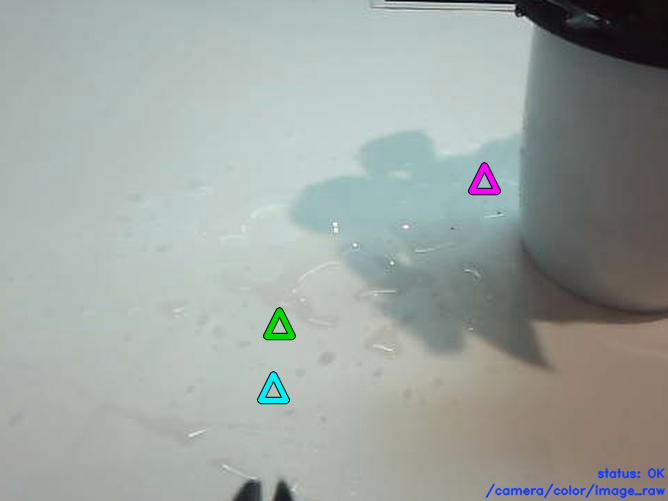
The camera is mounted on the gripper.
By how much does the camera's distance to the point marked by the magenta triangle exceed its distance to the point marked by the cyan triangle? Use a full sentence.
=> In this image, the point marked by the magenta triangle is behind the point marked by the cyan triangle by roughly 12.5 centimetres.
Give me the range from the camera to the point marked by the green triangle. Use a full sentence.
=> From the lens, the point marked by the green triangle is about 28.1 centimetres away.
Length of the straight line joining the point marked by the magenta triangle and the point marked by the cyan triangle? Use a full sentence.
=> A straight line from the point marked by the magenta triangle to the point marked by the cyan triangle would be 19.6 centimetres long.
